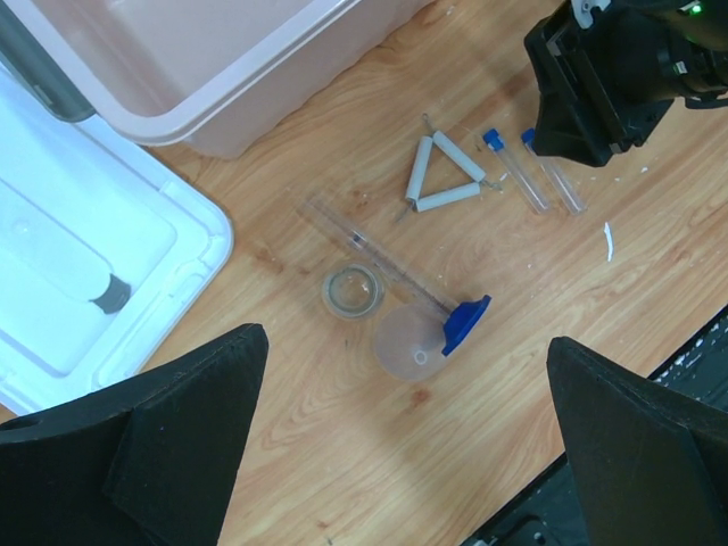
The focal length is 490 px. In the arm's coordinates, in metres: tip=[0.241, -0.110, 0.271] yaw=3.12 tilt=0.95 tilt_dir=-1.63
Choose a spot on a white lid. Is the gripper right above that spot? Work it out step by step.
White lid: pixel (61, 222)
Going straight down, the gripper lands at: (393, 325)
Gap right in the image ≈ -0.271 m
Gap up in the image ≈ 0.079 m
Image right, in the arm's axes = (cos(yaw), sin(yaw)) = (cos(3.12), sin(3.12)) = (-1.000, 0.022)
Image up, in the arm's axes = (-sin(yaw), cos(yaw)) = (-0.022, -1.000)
Move = gap right × image right + gap up × image up = -0.271 × (-1.000, 0.022) + 0.079 × (-0.022, -1.000) = (0.269, -0.085) m
New position = tip + move = (0.241, -0.110) + (0.269, -0.085) = (0.510, -0.195) m
Length of the move = √(0.269² + (-0.085)²) = 0.282 m
Lined up (within 0.02 m)? 0.282 ≥ 0.02, so no
